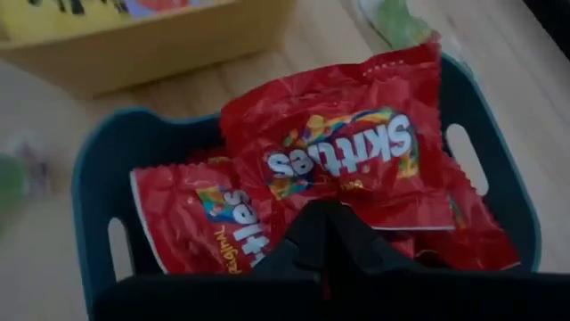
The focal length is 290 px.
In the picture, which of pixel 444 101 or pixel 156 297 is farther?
pixel 444 101

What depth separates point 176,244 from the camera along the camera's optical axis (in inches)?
3.88

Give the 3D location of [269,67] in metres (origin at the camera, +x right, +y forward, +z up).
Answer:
(-0.011, 0.175, 0.057)

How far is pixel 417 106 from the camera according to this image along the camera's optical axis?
0.107 m

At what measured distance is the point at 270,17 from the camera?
5.46 inches

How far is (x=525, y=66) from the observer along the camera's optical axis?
198mm

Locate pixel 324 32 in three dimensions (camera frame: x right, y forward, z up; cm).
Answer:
(2.4, 18.5, 8.3)

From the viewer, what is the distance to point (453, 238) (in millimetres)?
109

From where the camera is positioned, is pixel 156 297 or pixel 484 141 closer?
pixel 156 297

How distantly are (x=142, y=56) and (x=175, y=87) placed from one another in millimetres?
34

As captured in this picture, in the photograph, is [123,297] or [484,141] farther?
[484,141]

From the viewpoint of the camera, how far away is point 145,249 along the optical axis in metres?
0.108

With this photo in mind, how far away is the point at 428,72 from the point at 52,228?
0.606 feet

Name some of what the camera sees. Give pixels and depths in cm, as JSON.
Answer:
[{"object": "blue tray", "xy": [89, 209], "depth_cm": 9.1}, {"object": "red packets", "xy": [343, 165], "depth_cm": 10.3}]

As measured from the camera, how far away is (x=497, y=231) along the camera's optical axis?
0.112 m

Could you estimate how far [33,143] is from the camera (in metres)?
0.150

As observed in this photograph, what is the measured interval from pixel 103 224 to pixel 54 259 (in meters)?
0.072

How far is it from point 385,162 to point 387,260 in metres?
0.048
